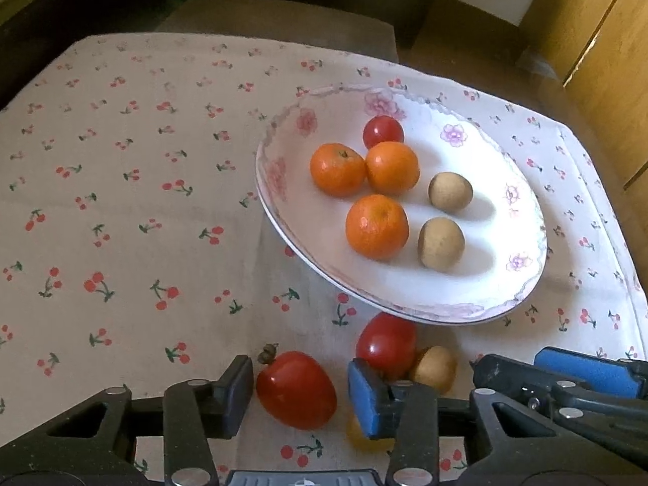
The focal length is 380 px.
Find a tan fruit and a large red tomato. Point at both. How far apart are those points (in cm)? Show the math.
Tan fruit: at (434, 368), depth ≈ 16.5 cm
Large red tomato: at (296, 389), depth ≈ 14.5 cm
Offset in the image plane ≈ 6.3 cm
Depth offset = 16.5 - 14.5 = 2.0 cm
Straight-line distance = √(offset in the image plane² + depth offset²) = √(6.3² + 2.0²) = 6.6 cm
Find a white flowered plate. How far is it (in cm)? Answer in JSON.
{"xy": [275, 176], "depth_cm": 19.8}
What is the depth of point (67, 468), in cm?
5.5
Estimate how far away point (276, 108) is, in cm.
26.6
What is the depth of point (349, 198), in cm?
21.9
